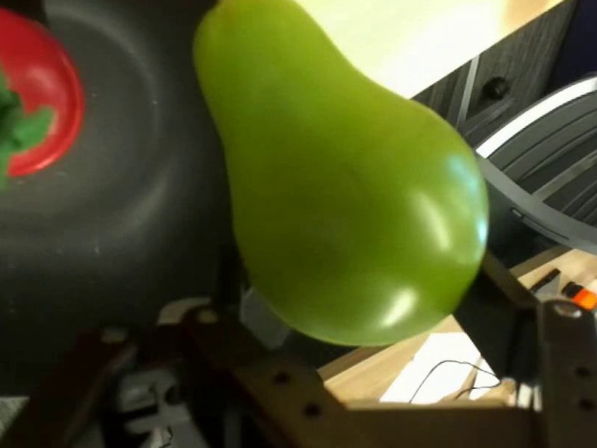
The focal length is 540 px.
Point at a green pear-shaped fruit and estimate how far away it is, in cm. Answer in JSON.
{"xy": [358, 185], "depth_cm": 12.3}
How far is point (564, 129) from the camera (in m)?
1.14
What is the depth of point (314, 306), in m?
0.13
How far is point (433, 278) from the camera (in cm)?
12.5
